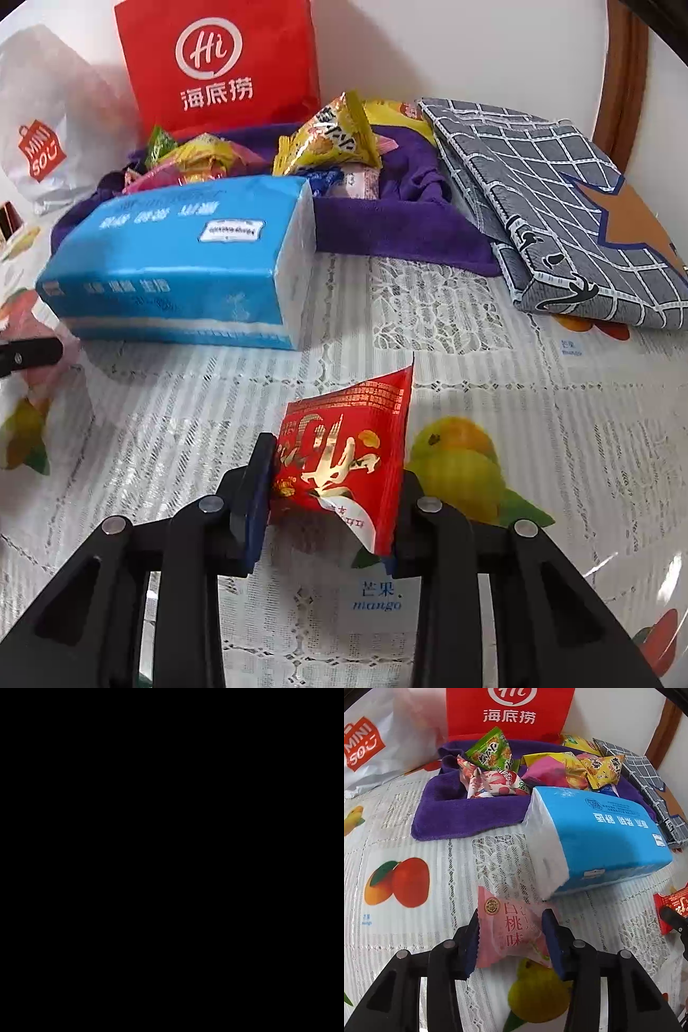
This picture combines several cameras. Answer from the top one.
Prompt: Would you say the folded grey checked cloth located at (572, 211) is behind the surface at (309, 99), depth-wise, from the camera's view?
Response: No

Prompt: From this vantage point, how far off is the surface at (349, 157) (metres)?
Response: 0.223 metres

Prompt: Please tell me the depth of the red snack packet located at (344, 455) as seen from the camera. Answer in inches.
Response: 3.2 inches

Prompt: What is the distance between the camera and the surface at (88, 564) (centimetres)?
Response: 4.2 centimetres

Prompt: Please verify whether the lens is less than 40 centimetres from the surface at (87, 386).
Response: Yes

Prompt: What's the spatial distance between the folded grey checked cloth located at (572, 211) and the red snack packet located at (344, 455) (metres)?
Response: 0.305 metres

